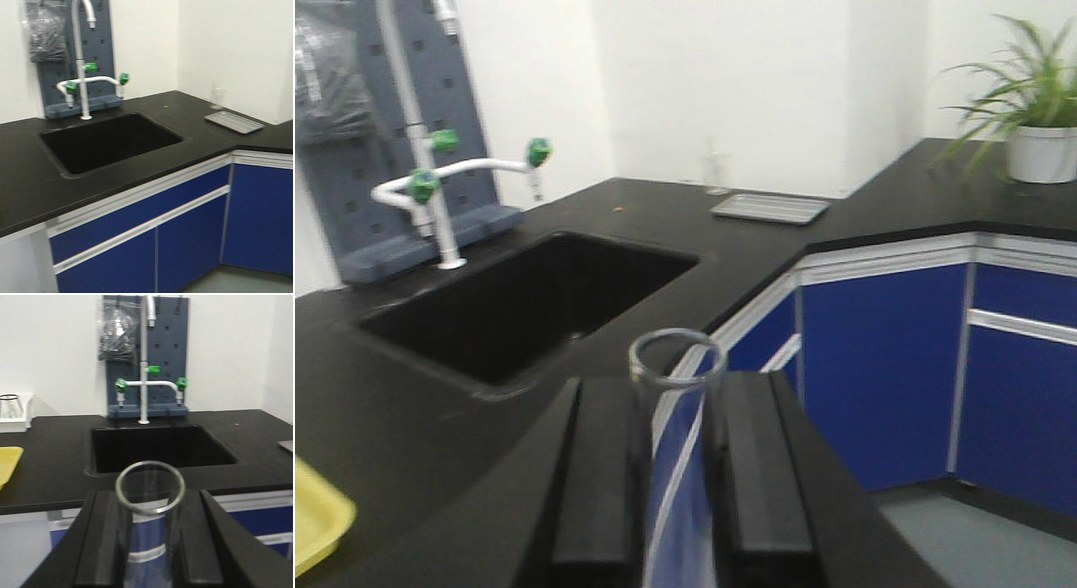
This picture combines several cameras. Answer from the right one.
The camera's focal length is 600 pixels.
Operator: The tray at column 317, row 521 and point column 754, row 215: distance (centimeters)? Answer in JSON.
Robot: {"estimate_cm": 98.8}
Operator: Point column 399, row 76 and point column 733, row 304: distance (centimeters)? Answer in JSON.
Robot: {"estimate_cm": 70.8}
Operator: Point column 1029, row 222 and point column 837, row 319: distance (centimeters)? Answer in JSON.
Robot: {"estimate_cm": 40.9}
